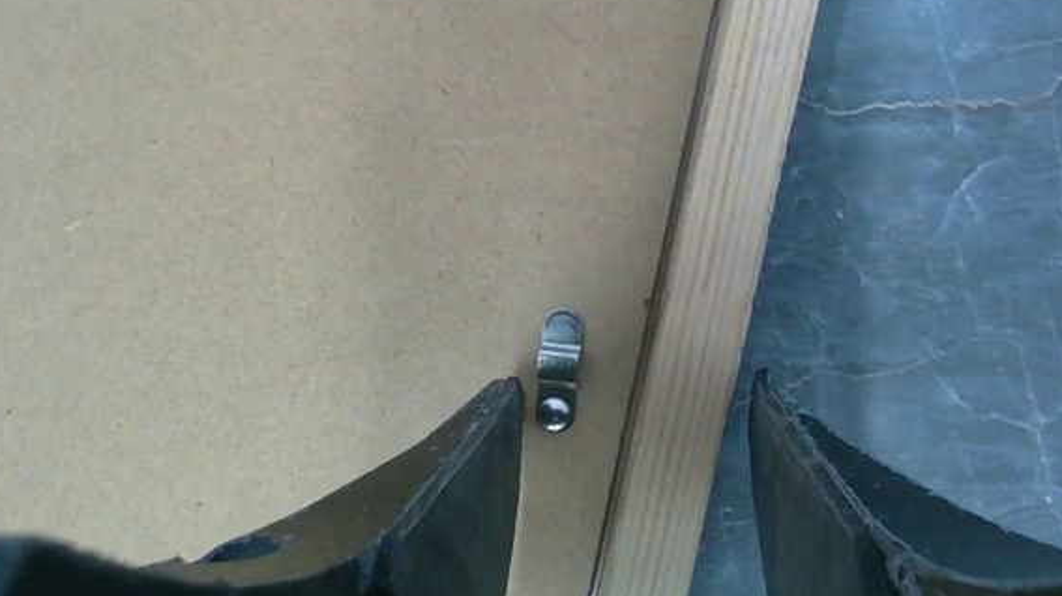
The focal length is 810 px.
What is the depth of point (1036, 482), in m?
0.156
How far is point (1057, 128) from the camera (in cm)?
15.2
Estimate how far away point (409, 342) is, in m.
0.160
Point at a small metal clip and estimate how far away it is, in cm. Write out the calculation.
Position in the image: (562, 334)
Endpoints: (552, 432), (564, 310)
Apparent size = √((564 − 552)² + (432 − 310)²) = 123 px
Physical size ≈ 2.4 cm
Depth = focal length × physical size ÷ apparent size = 810 × 2.4 ÷ 123 = 15.8 cm
